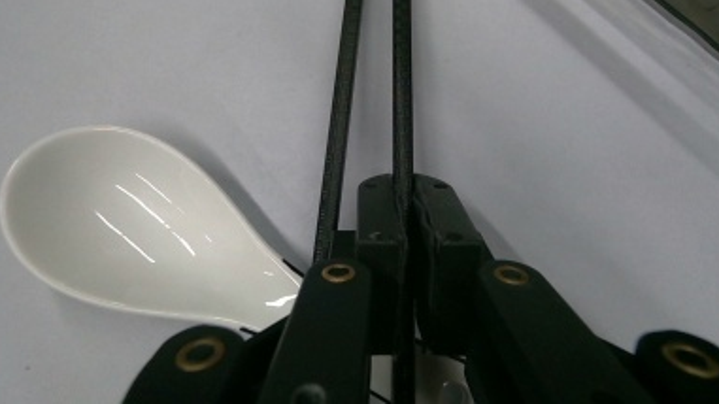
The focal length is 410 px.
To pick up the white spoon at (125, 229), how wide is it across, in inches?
1.6 in
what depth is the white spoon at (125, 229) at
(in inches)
4.1 in
